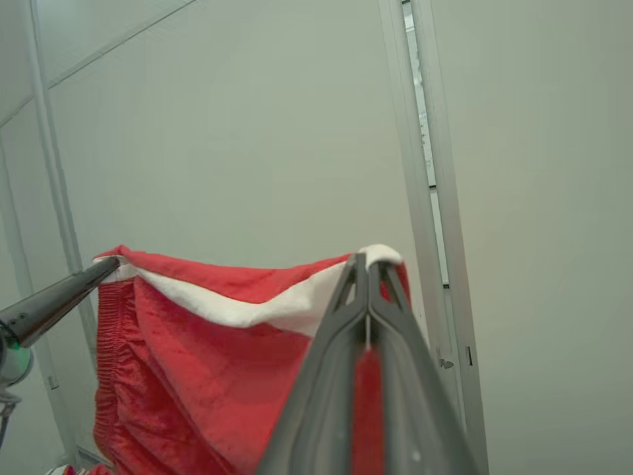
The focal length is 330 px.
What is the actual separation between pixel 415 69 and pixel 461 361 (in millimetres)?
509

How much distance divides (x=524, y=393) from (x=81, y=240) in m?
1.147

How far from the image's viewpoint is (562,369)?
0.465 meters

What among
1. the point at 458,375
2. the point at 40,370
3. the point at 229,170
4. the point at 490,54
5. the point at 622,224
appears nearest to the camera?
the point at 622,224

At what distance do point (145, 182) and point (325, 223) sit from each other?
1.630ft

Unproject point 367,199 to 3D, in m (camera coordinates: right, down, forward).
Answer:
(0.094, -0.069, 0.585)

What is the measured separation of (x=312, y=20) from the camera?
593 mm

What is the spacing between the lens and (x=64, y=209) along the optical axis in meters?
0.975

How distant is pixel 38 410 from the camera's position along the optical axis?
91.2 centimetres

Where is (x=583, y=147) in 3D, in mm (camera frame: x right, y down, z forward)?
(394, -134, 429)

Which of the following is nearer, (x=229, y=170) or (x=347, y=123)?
(x=347, y=123)

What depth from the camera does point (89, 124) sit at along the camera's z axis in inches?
36.16

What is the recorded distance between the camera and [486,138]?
1.613 ft

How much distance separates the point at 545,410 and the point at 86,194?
117.6cm

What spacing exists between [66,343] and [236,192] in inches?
29.24

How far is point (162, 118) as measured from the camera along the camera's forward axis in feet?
2.602

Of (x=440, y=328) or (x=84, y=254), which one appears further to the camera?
(x=84, y=254)

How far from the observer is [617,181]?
412mm

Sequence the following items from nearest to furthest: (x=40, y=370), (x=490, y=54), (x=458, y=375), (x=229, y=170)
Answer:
(x=490, y=54) < (x=458, y=375) < (x=229, y=170) < (x=40, y=370)

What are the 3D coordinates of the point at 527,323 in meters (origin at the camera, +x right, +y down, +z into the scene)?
(0.339, 0.139, 0.484)

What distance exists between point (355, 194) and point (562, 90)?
0.362 meters

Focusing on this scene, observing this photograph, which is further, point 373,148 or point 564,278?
point 373,148

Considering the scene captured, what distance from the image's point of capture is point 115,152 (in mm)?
883
